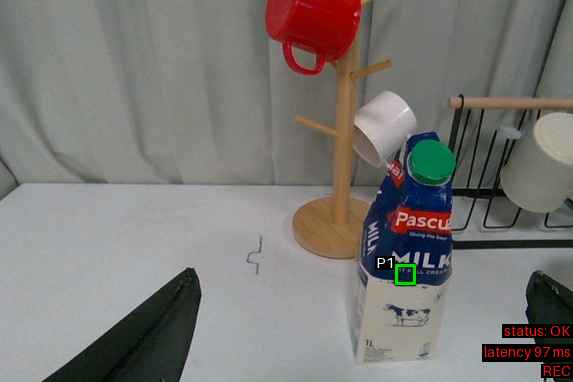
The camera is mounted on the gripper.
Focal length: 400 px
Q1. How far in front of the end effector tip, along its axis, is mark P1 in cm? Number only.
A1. 14.7

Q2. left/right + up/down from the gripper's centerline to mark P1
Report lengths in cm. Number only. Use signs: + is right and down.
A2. 5.4, 13.2

